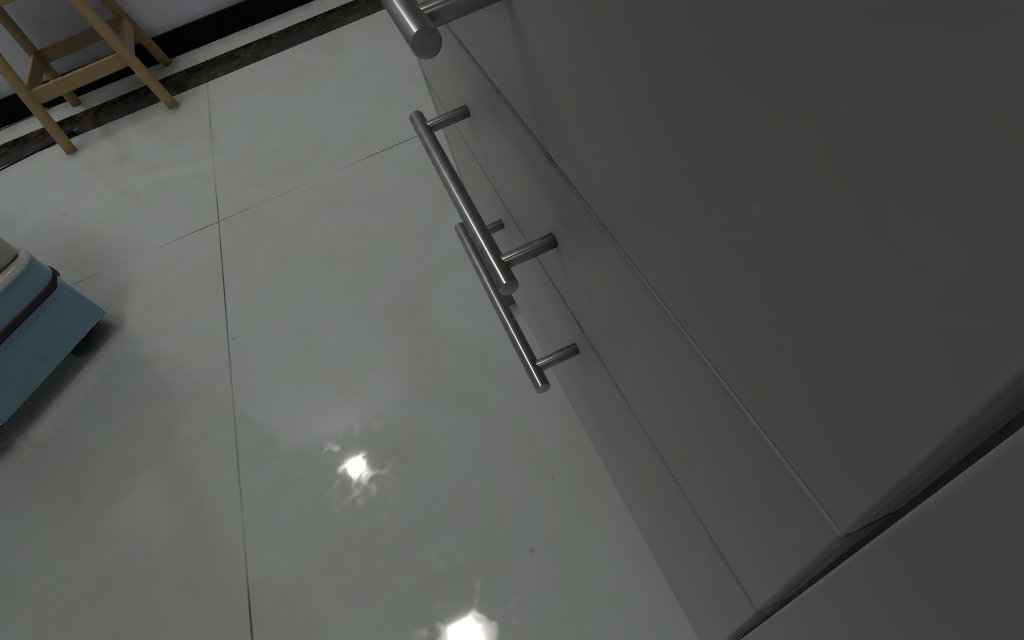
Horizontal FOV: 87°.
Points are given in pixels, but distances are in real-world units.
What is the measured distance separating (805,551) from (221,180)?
4.963 feet

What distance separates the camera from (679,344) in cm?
19.9

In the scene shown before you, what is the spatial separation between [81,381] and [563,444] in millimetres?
957

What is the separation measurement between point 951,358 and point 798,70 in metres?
0.051

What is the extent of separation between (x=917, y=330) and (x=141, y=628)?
0.988 m

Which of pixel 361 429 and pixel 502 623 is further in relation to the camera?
pixel 361 429

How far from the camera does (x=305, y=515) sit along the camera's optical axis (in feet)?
2.647

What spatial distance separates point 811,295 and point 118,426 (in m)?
1.175

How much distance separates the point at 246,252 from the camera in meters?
1.186

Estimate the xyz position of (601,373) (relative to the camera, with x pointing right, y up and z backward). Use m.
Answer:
(0.061, -0.037, -0.373)

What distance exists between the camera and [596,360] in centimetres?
36.9

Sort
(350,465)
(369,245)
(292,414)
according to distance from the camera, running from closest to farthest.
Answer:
(350,465) < (292,414) < (369,245)

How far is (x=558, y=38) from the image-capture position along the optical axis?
18.0cm

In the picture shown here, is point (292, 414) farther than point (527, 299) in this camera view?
Yes

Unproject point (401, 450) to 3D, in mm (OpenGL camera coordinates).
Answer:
(-169, -200, -836)

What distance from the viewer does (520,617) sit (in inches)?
26.44

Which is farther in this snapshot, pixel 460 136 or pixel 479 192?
pixel 479 192

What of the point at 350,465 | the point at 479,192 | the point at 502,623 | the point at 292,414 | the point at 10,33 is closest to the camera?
the point at 479,192

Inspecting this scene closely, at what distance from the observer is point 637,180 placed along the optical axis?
0.556 ft

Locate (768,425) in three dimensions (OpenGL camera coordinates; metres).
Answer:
(0.074, -0.030, -0.157)

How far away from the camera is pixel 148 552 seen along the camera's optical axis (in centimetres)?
82.5

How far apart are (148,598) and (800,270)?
97.9cm

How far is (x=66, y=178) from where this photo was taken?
5.045 ft
